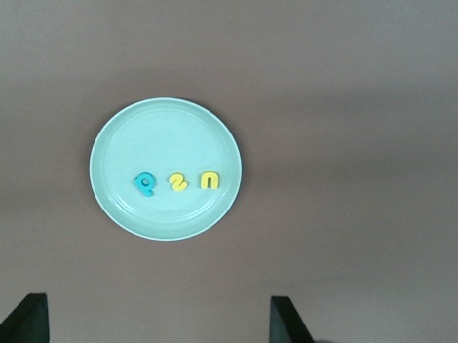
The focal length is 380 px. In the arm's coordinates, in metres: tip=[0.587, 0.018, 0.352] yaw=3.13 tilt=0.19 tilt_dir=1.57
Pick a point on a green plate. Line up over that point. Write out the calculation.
Green plate: at (167, 132)
Going straight down, the gripper lands at: (175, 133)
Offset right in the picture ≈ -0.012 m
Offset up in the picture ≈ 0.002 m
Picture right, in the arm's axes = (cos(yaw), sin(yaw)) = (cos(3.13), sin(3.13)) = (-1.000, 0.012)
Picture up, in the arm's axes = (-sin(yaw), cos(yaw)) = (-0.012, -1.000)
Move = offset right * picture right + offset up * picture up = -0.012 * (-1.000, 0.012) + 0.002 * (-0.012, -1.000) = (0.012, -0.002) m
Goal = tip + move = (0.587, 0.018) + (0.012, -0.002) = (0.599, 0.016) m
Distance to move = sqrt(0.012^2 + (-0.002)^2) = 0.012 m
Lined up before the move (within 0.02 m)? 0.012 < 0.02, so yes
